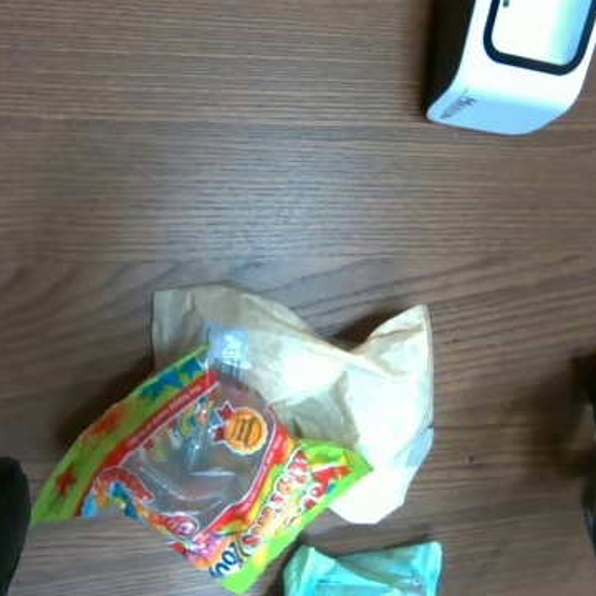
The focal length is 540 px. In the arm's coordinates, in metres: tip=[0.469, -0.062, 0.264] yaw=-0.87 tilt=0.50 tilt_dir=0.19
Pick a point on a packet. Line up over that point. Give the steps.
Packet: at (189, 457)
Going straight down, the gripper lands at: (204, 352)
Offset right in the image ~ -0.007 m
Offset up in the image ~ -0.057 m
Image right, in the arm's axes = (cos(yaw), sin(yaw)) = (cos(-0.87), sin(-0.87)) = (0.645, -0.764)
Image up, in the arm's axes = (-sin(yaw), cos(yaw)) = (0.764, 0.645)
Move = offset right * image right + offset up * image up = -0.007 * (0.645, -0.764) + (-0.057) * (0.764, 0.645) = (-0.048, -0.031) m
Goal = tip + move = (0.469, -0.062) + (-0.048, -0.031) = (0.421, -0.093) m
Distance to move = sqrt((-0.048)**2 + (-0.031)**2) = 0.057 m
Already lined up (within 0.02 m)? 0.057 >= 0.02, so no
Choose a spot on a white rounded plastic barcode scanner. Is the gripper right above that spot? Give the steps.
White rounded plastic barcode scanner: at (512, 43)
Going straight down, the gripper lands at: (204, 352)
Offset right in the image ~ 0.184 m
Offset up in the image ~ 0.187 m
Image right, in the arm's axes = (cos(yaw), sin(yaw)) = (cos(-0.87), sin(-0.87)) = (0.645, -0.764)
Image up, in the arm's axes = (-sin(yaw), cos(yaw)) = (0.764, 0.645)
Move = offset right * image right + offset up * image up = 0.184 * (0.645, -0.764) + 0.187 * (0.764, 0.645) = (0.262, -0.020) m
Goal = tip + move = (0.469, -0.062) + (0.262, -0.020) = (0.731, -0.082) m
Distance to move = sqrt(0.262**2 + (-0.020)**2) = 0.263 m
Lined up (within 0.02 m)? 0.263 >= 0.02, so no
